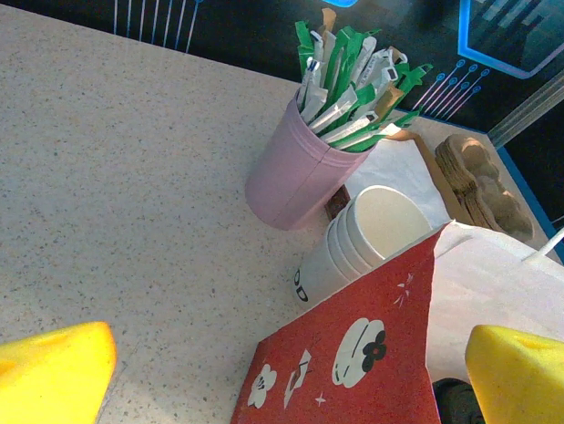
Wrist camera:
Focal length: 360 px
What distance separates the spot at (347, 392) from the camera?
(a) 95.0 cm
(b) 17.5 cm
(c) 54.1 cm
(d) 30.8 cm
(b) 17.5 cm

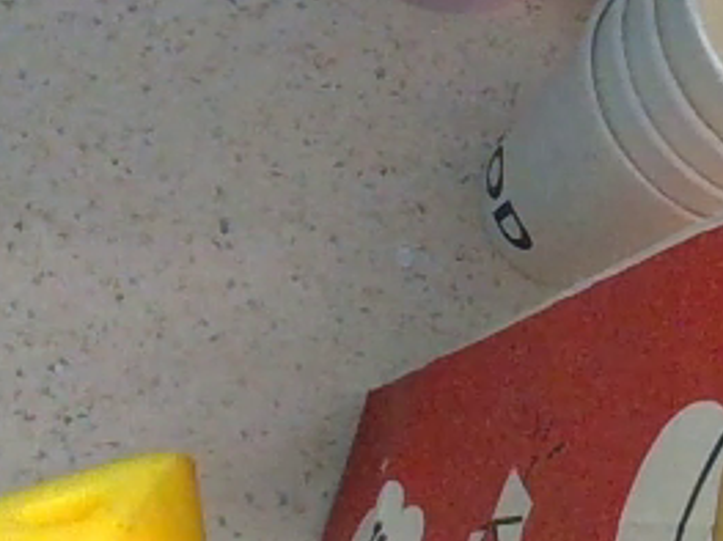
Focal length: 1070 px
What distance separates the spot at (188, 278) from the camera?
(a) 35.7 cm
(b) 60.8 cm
(a) 35.7 cm

